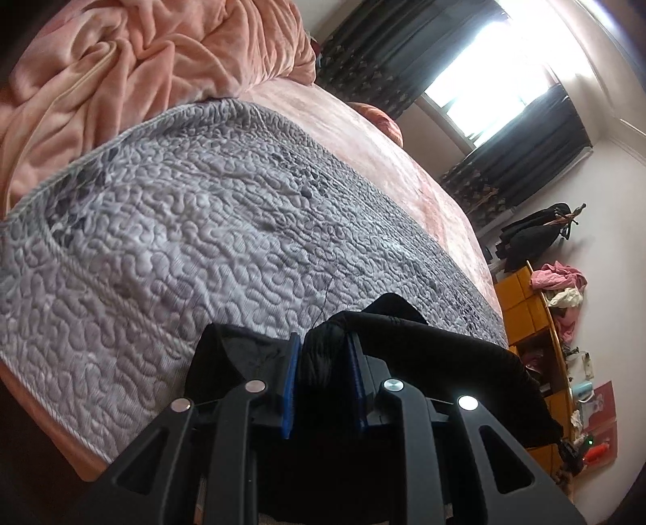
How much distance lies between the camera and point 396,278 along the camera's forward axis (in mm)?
497

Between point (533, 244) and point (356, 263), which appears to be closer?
point (356, 263)

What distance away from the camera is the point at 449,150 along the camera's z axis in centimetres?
265.5

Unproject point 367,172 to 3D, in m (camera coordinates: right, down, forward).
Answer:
(0.142, -0.322, 0.730)

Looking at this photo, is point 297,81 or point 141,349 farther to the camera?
point 297,81

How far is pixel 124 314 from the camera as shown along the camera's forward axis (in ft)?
0.63

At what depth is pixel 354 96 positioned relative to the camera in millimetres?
2364

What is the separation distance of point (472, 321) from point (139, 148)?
90.6 cm

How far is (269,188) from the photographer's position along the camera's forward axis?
1.311 feet

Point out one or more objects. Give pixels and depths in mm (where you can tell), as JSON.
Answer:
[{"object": "black pants", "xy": [436, 355]}, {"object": "grey quilted bedspread", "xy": [202, 226], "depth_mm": 289}, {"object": "crumpled pink blanket", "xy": [133, 73]}]

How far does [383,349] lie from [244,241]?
9.77 inches

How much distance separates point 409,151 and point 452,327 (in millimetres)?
2953

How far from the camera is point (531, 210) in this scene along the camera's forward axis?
248.9 centimetres

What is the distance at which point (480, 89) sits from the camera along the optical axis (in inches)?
77.75

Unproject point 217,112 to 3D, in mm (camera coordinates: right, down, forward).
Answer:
(-201, -311, 370)

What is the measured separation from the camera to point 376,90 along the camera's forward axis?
225.7 centimetres

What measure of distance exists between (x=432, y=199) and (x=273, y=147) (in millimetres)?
881

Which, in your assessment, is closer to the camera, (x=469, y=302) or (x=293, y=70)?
(x=469, y=302)
